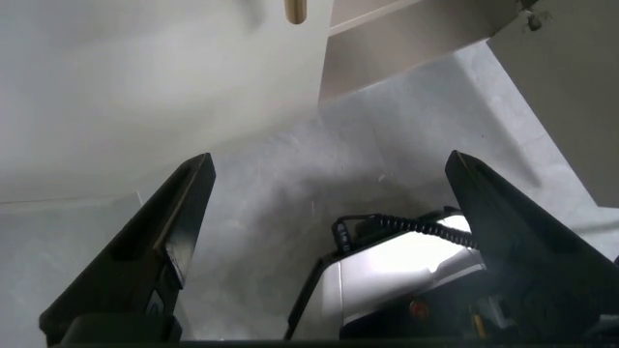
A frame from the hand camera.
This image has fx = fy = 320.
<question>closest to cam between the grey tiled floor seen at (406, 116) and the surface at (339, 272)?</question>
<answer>Weighing the grey tiled floor seen at (406, 116) against the surface at (339, 272) for camera distance, the nearer is the surface at (339, 272).</answer>
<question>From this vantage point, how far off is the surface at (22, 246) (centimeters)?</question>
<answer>The surface at (22, 246) has a depth from the camera of 39.4 cm.</answer>
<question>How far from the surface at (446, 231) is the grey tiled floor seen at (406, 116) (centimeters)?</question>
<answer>The vector from the grey tiled floor seen at (406, 116) to the surface at (446, 231) has a length of 34.6 cm.</answer>
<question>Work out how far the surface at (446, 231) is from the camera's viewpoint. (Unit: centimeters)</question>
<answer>The depth of the surface at (446, 231) is 48.0 cm.</answer>
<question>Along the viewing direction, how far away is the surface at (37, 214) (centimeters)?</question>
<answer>The surface at (37, 214) appears at a camera distance of 42.4 cm.</answer>
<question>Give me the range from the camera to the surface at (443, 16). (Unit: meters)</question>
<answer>The range from the camera to the surface at (443, 16) is 0.613 m.</answer>
